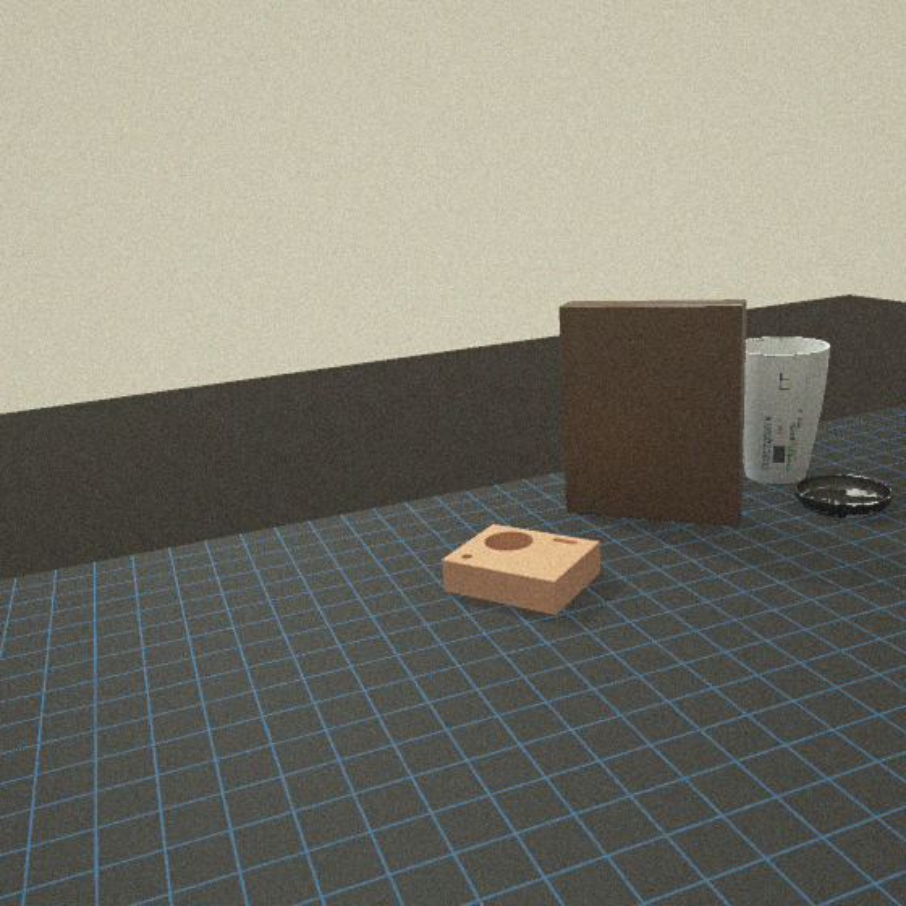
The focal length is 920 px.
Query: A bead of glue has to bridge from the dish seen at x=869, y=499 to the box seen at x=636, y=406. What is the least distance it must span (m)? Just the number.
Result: 0.04
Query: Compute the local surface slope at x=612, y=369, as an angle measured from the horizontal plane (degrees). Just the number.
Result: 90
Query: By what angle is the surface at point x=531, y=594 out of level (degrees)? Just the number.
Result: 90
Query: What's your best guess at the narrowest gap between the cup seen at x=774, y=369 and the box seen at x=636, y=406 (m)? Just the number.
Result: 0.06
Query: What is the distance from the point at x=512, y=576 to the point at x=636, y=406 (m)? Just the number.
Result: 0.17
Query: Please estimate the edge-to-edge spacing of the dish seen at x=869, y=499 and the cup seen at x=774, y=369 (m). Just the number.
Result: 0.02
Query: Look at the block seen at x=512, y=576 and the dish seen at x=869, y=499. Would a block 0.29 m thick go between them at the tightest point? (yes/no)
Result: no
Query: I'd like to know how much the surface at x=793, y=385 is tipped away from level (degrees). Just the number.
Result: 85
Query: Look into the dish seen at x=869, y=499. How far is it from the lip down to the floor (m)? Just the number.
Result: 0.01
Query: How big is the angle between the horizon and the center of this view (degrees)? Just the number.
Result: 17
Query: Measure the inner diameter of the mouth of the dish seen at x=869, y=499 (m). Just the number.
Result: 0.06
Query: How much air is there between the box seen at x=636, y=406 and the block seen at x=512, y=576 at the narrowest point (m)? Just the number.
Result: 0.09
